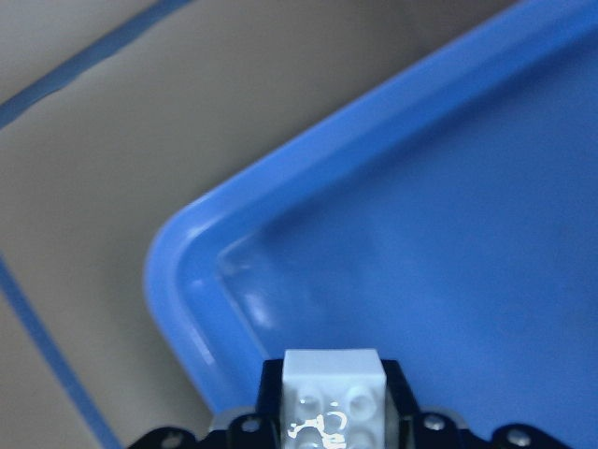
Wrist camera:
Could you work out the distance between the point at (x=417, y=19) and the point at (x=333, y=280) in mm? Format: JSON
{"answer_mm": 136}
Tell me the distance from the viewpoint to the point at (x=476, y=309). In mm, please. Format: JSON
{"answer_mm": 223}
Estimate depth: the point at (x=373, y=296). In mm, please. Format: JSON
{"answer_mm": 225}
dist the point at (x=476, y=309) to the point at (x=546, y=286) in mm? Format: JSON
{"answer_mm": 36}
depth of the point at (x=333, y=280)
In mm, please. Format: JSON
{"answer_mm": 225}
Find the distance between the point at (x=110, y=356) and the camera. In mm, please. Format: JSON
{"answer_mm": 237}
